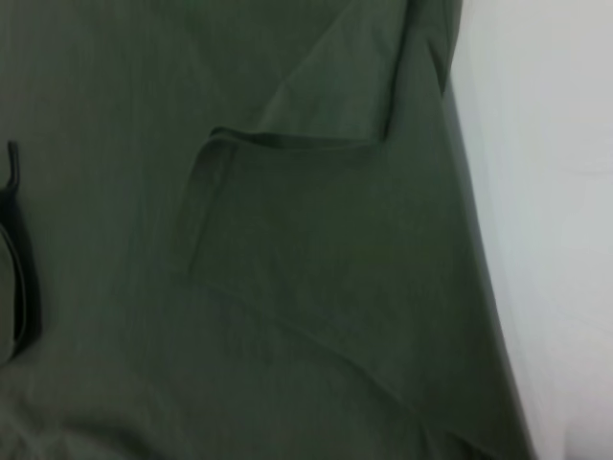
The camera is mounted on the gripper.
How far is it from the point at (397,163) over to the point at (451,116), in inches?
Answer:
1.1
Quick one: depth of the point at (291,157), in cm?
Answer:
28.2
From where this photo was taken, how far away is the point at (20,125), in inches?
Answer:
17.9
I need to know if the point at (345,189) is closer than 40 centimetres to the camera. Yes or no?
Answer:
yes
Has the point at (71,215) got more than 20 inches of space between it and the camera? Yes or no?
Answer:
no
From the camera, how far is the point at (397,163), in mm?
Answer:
245
